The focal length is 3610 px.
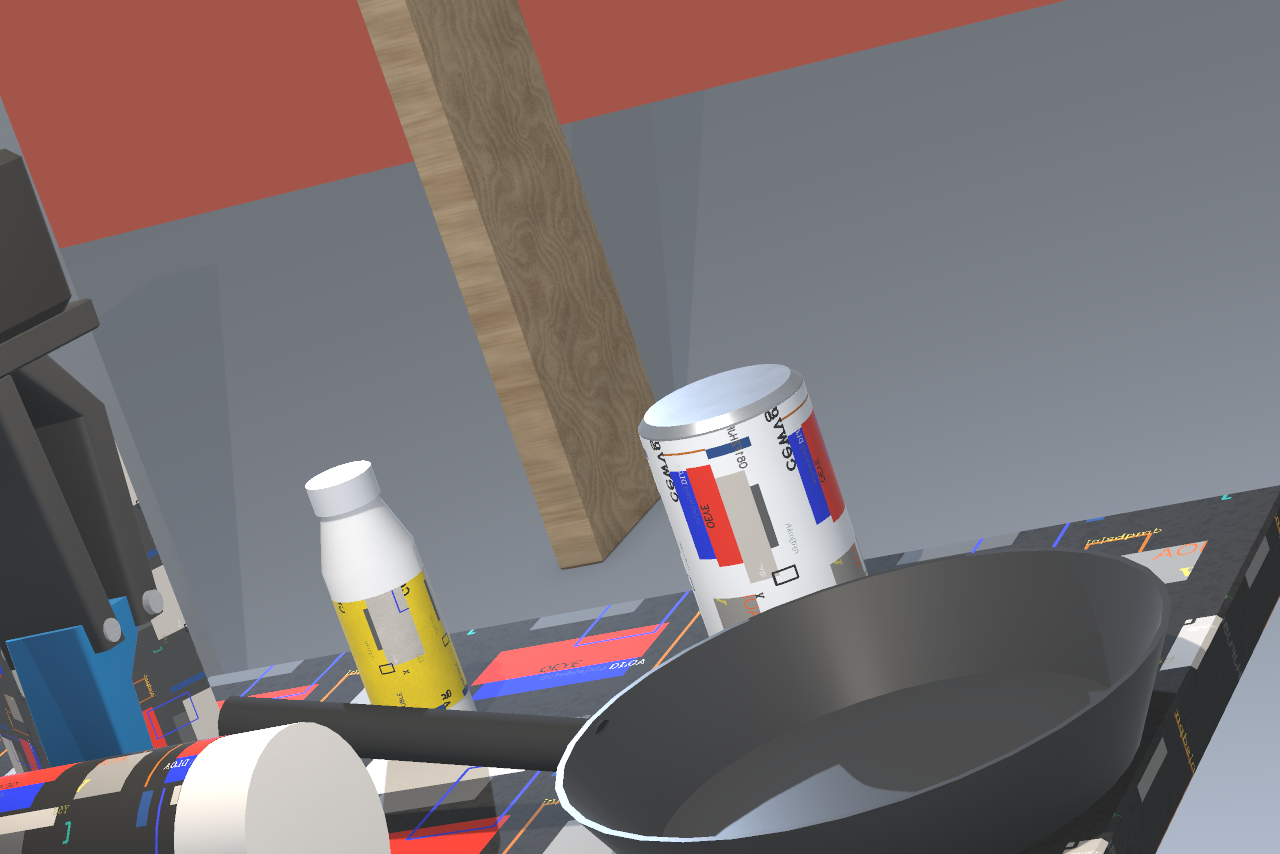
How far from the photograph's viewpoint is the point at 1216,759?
2896 millimetres

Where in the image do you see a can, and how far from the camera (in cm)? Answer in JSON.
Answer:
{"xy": [749, 492], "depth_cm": 151.4}

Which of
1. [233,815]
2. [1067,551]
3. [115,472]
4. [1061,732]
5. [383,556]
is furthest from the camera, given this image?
[383,556]

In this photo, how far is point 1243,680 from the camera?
3.030 m

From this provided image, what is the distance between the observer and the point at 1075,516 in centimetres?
355.3

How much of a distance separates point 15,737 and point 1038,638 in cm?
43.8

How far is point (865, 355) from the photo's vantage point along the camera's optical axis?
14.247 ft

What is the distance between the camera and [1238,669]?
4.686ft

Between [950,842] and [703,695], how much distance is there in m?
0.207

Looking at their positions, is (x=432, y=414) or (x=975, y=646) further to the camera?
(x=432, y=414)

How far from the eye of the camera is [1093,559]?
1398 millimetres

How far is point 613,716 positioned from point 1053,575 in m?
0.181

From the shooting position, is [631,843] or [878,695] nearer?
[631,843]

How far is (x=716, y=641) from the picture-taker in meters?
1.451

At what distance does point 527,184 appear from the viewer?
12.817 ft

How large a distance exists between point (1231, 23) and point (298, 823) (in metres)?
4.911

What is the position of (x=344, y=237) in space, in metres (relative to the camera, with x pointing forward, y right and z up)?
(6.061, -0.496, 0.318)

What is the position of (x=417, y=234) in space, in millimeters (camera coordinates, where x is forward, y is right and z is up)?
(5887, -363, 314)
